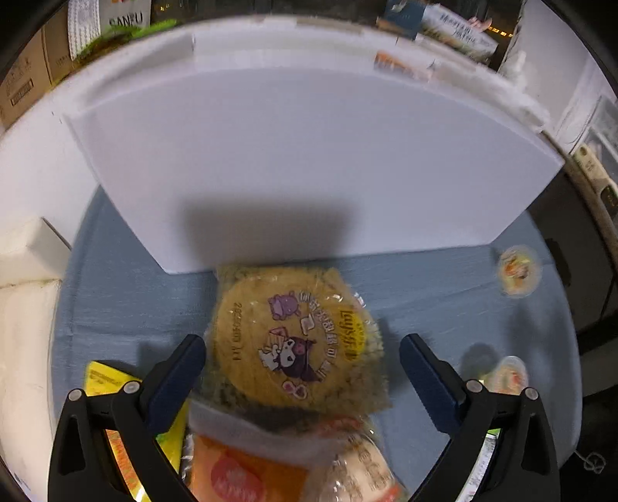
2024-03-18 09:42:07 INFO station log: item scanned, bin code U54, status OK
[request] Of the two, the round yellow snack pack at (293, 340) and the white box at (309, 154), which is closest to the camera? Return JSON.
[reply] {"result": "white box"}
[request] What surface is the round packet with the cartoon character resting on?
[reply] A blue-grey tabletop
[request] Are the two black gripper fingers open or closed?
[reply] Open
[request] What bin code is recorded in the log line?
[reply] U54
[request] I'd like the distance from the camera to the surface at (485, 298). [inches] Return JSON.
[reply] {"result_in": 6.2}
[request] Range to the blue-grey table at (127, 304)? [inches] Return JSON.
[reply] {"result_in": 5.0}
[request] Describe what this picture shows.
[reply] A black two-fingered gripper reaches over a blue-grey table holding a large white box-like object, a round yellowish packet with a cartoon character on it, and several other colourful packets.
